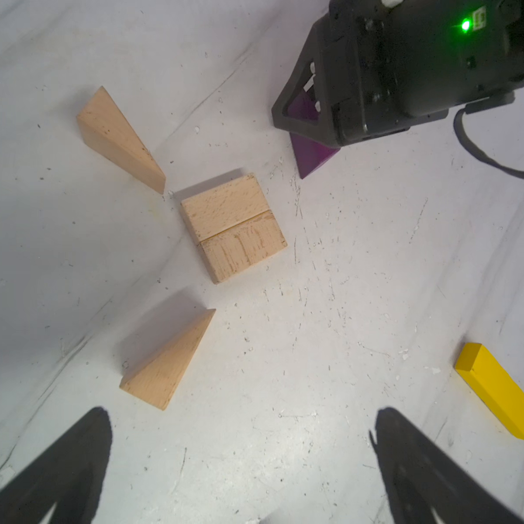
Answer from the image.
Query: Quick sanity check: is the purple wedge at (313,154) closer than 10 centimetres to the end effector tips? Reply YES or NO.
Result: NO.
Query: Quick sanity check: is the tan wedge at (120,138) closer than 30 centimetres to the end effector tips? Reply YES or NO.
Result: YES.
